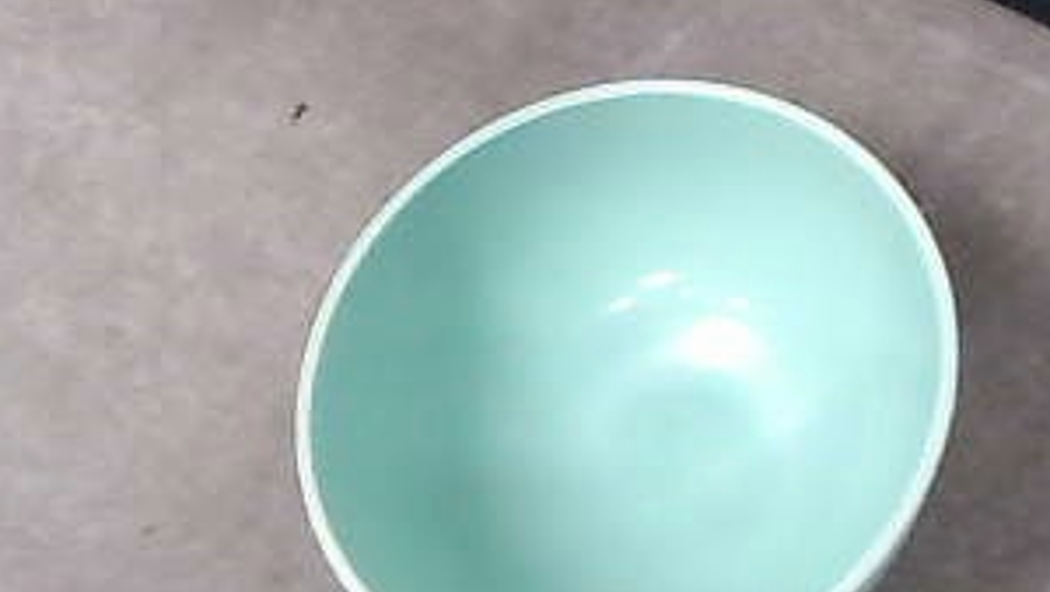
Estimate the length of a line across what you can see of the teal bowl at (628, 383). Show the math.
Real size ≈ 12.3 cm
Edge pixels: (299, 394), (953, 394)
Size in pixels = 953 - 299 = 654 px
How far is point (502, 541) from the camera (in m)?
0.324
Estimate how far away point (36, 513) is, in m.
0.375
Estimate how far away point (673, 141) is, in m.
0.312
